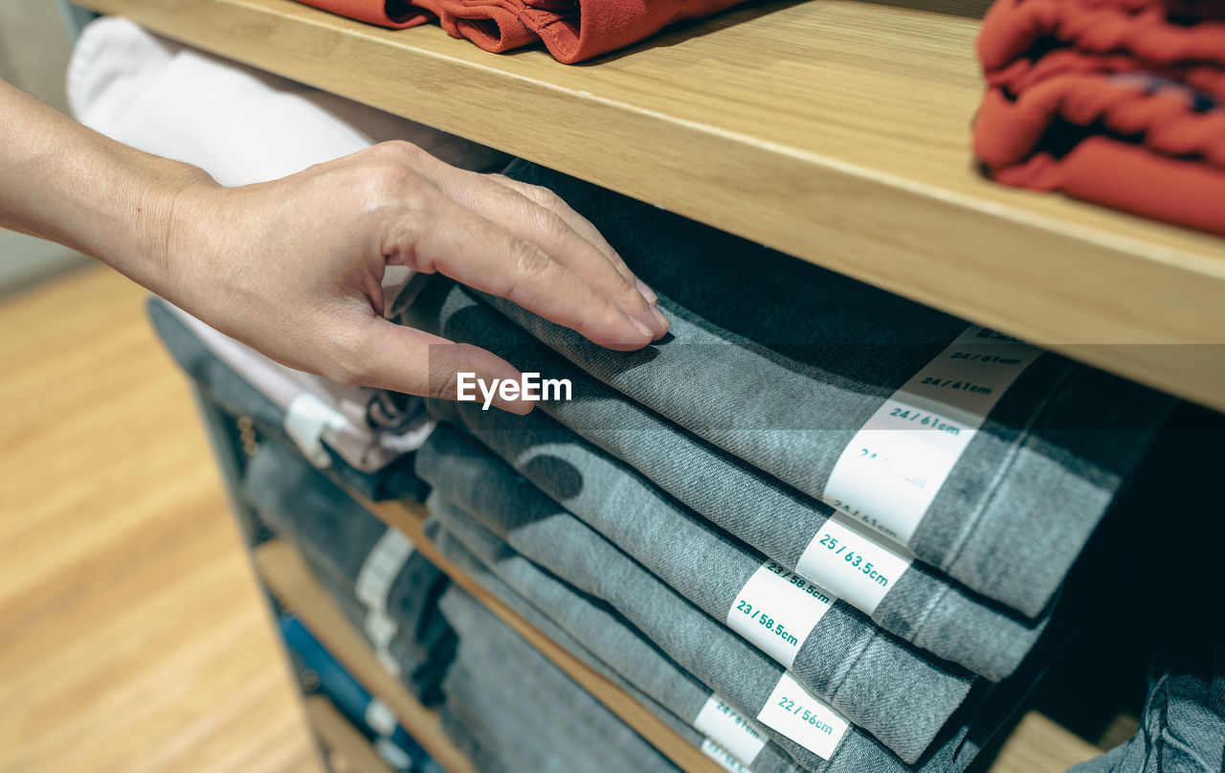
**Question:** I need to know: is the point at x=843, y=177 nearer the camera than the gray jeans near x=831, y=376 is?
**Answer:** yes

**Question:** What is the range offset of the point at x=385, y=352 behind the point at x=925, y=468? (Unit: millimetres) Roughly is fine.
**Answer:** Something like 77 mm.

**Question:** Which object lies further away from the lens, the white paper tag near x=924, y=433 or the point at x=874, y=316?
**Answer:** The point at x=874, y=316 sits farther back.

